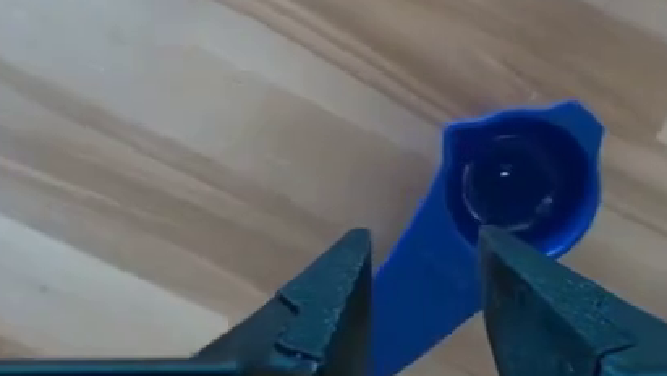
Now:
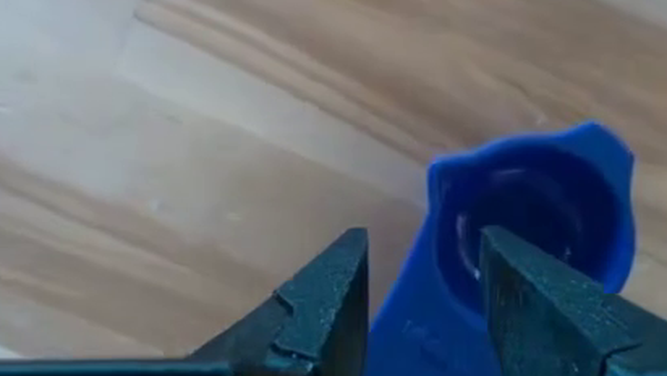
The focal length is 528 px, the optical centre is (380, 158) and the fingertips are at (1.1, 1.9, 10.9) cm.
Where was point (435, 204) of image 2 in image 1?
[447, 161]
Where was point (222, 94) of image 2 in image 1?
[277, 63]
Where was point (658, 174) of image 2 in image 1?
[622, 144]
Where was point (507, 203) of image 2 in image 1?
[503, 162]
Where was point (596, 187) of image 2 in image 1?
[573, 153]
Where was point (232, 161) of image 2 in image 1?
[279, 116]
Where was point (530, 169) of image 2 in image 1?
[521, 135]
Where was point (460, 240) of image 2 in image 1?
[464, 188]
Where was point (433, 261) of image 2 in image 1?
[443, 206]
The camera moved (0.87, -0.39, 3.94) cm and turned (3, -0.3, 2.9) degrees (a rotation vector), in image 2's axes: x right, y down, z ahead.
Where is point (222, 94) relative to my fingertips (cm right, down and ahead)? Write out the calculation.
Match in image 1: (277, 63)
Lens distortion: small
Corrected for the turn = (277, 63) rotated by (-3, 0.3, -2.9) degrees = (277, 97)
Shift in x = 277 − 222 = 55 px
Pixels from centre = 277 − 380 = -103 px
Depth = (focal length × move right − pixels from centre × move ahead) ÷ shift = (528 × 0.87 − (-103) × 3.94) ÷ 55 = (459.36 − (-405.82)) ÷ 55 = 865.18 ÷ 55 = 15.7 cm
Right of the camera = (x − centre x) × depth ÷ focal length = (222 − 380) × 15.7 ÷ 528 = -4.7 cm
Down from the camera = (y − centre y) × depth ÷ focal length = (94 − 158) × 15.7 ÷ 528 = -1.9 cm
Offset = (right, down, depth) − fingertips = (-4.7, -1.9, 15.7) − (1.1, 1.9, 10.9) = (-5.8, -3.8, 4.8) cm
Would closing now pinch that exact spot? no
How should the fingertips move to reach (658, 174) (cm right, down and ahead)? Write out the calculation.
Match in image 1: (622, 144)
Lens distortion: small
Corrected for the turn = (622, 144) rotated by (-3, 0.3, -2.9) degrees = (625, 159)
Shift in x = 625 − 658 = -33 px
Pixels from centre = 625 − 380 = 245 px
Depth = (focal length × move right − pixels from centre × move ahead) ÷ shift = (528 × 0.87 − 245 × 3.94) ÷ (-33) = (459.36 − 965.3) ÷ (-33) = -505.94 ÷ (-33) = 15.3 cm
Right of the camera = (x − centre x) × depth ÷ focal length = (658 − 380) × 15.3 ÷ 528 = 8.1 cm
Down from the camera = (y − centre y) × depth ÷ focal length = (174 − 158) × 15.3 ÷ 528 = 0.5 cm
Offset = (right, down, depth) − fingertips = (8.1, 0.5, 15.3) − (1.1, 1.9, 10.9) = (7.0, -1.4, 4.4) cm
Would closing now pinch that exact spot? no
